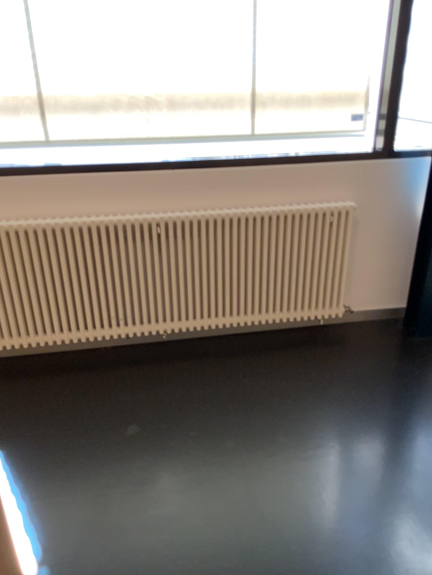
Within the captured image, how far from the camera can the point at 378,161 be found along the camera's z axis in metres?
2.77

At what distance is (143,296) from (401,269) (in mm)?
1706

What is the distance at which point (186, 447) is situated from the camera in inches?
85.2

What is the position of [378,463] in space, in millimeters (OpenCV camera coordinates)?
(702, 761, 2050)

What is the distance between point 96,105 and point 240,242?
43.3 inches

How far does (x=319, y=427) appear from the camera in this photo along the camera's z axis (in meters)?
2.27

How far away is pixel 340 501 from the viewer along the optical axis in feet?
6.13

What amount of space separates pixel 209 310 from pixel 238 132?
1083 millimetres

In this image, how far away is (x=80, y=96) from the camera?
2.50 metres

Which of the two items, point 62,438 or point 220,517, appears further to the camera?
point 62,438

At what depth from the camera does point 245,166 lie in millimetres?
2674

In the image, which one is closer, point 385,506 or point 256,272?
point 385,506

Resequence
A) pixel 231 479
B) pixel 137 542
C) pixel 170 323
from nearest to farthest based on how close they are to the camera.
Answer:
pixel 137 542, pixel 231 479, pixel 170 323

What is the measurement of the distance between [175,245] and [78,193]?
2.00 feet

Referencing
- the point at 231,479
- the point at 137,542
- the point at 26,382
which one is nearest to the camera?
the point at 137,542

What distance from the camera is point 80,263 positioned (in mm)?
2651

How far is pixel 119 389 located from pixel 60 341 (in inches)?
19.9

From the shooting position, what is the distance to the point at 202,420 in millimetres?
2336

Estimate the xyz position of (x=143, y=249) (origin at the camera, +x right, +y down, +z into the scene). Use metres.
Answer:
(-0.42, -0.22, 2.73)

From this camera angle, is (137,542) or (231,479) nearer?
(137,542)

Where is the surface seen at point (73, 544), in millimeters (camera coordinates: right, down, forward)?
(-515, 934, 1723)

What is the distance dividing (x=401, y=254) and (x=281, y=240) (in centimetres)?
88

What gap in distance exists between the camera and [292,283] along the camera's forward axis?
2.93 m
